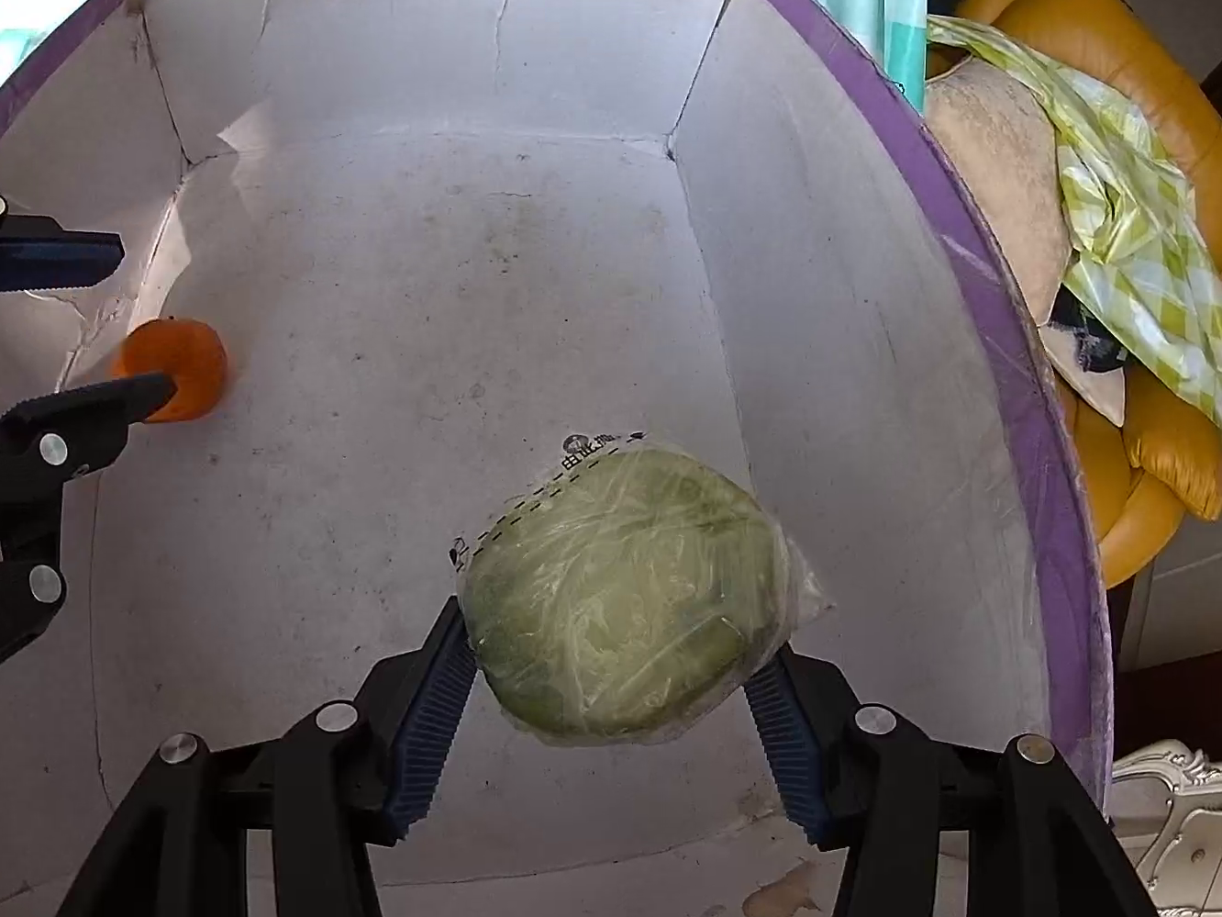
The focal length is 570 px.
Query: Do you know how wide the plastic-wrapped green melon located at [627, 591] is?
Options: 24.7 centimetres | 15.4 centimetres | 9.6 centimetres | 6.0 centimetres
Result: 6.0 centimetres
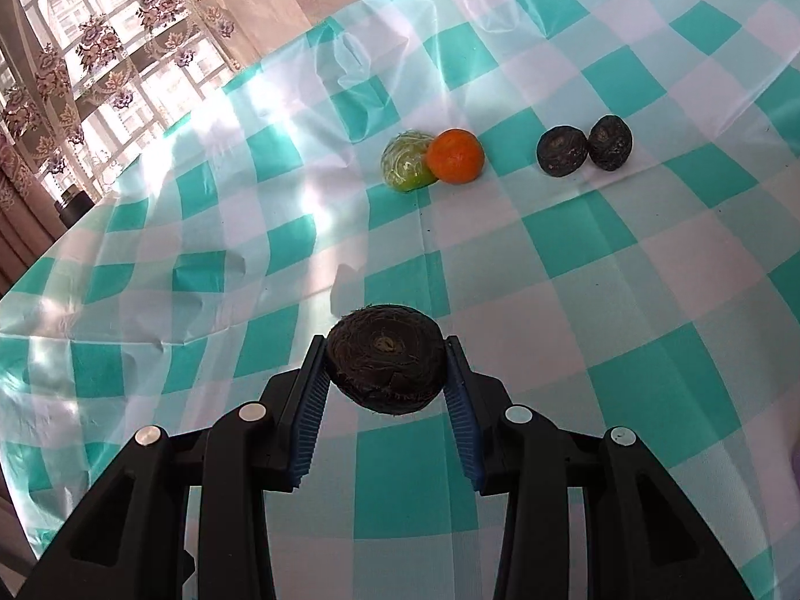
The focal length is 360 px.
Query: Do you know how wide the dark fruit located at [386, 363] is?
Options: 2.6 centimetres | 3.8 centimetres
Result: 3.8 centimetres
